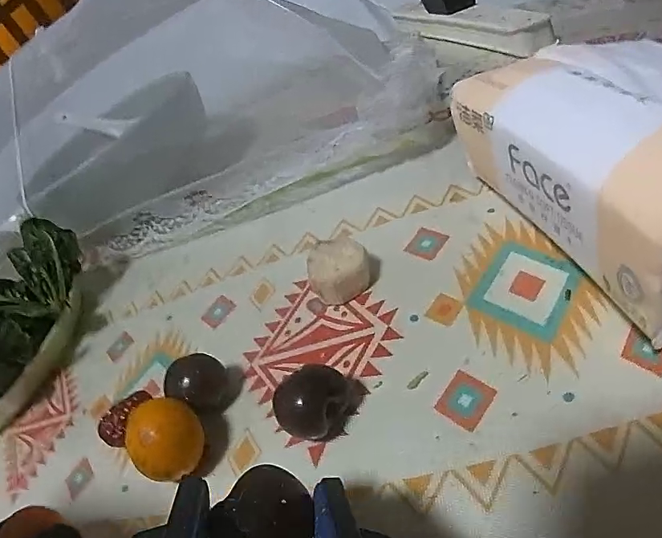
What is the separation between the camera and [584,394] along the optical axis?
0.146 m

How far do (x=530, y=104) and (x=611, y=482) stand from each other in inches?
5.44

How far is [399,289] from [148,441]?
0.123 metres

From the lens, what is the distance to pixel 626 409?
0.135 meters

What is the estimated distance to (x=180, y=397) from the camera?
0.638ft

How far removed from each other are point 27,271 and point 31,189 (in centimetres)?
8.0

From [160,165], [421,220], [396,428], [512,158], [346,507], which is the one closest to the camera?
[346,507]

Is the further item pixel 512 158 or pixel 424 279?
pixel 424 279

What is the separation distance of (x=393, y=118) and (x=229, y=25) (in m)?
0.130

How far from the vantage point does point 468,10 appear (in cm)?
41.1

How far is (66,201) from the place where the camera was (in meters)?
0.323

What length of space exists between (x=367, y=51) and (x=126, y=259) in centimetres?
23.2

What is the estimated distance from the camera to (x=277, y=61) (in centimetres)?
29.2

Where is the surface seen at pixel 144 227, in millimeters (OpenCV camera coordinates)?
(-134, -33, 342)

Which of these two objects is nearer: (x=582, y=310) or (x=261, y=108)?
(x=582, y=310)

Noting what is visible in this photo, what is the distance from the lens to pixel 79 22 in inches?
14.28

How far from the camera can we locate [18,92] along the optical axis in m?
0.358

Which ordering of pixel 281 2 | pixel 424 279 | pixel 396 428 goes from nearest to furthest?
pixel 396 428, pixel 424 279, pixel 281 2

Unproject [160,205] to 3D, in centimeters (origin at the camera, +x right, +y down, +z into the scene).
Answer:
(-11.8, -4.7, 33.4)

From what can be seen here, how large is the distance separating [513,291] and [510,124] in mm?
66

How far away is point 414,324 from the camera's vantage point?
19.8 centimetres

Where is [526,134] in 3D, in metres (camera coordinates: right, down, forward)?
(0.075, -0.053, 0.174)

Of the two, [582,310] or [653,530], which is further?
[582,310]
